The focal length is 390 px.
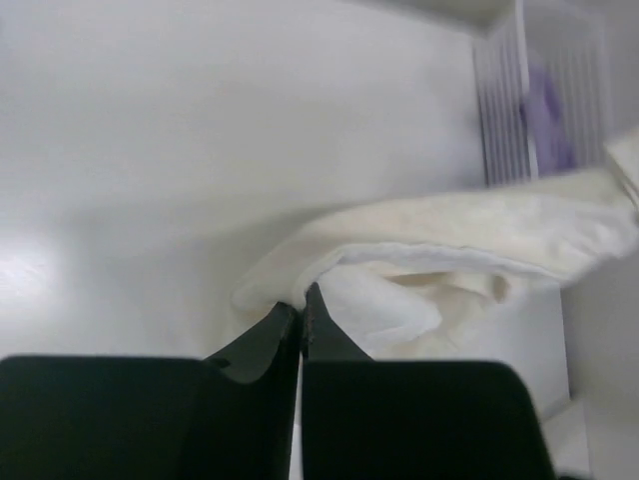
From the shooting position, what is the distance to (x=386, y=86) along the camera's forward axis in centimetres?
54.8

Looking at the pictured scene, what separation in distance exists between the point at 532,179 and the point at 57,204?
1.940 feet

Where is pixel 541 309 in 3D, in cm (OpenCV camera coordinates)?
(41.9, 12.4, 73.3)

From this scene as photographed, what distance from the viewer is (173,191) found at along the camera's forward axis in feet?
1.298

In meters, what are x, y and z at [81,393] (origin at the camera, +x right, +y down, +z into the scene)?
(-0.020, 0.012, 0.032)

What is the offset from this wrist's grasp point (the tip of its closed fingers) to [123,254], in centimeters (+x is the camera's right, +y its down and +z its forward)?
(-18.0, -0.6, 22.1)

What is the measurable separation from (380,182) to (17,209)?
0.402 meters

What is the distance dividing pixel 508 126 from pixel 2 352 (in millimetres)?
679

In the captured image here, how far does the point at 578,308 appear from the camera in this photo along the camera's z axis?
0.771 m

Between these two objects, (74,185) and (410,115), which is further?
(410,115)

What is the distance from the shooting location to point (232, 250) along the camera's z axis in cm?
42.6

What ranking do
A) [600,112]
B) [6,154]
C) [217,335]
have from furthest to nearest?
1. [600,112]
2. [217,335]
3. [6,154]

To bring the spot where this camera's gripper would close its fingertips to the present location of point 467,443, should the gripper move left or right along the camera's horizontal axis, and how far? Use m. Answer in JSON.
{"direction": "right", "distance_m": 0.017}

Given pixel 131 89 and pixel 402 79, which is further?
pixel 402 79

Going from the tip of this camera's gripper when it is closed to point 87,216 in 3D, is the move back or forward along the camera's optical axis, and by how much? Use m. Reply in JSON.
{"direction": "forward", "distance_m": 0.206}

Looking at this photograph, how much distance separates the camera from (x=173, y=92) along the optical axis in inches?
15.71

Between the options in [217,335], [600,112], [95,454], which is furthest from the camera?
[600,112]

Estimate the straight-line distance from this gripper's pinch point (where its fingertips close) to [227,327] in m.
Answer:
0.295

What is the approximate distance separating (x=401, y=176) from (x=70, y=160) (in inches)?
15.72

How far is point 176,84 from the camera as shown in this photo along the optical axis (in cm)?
40.0

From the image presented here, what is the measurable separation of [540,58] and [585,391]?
0.653 metres

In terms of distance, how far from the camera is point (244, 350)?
8.3cm

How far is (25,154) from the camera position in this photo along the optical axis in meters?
0.333

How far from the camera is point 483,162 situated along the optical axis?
65.7 centimetres

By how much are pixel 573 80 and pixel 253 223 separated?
67.6 cm

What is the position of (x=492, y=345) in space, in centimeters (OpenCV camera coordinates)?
(29.1, 17.1, 65.4)

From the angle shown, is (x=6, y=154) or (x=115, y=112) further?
(x=115, y=112)
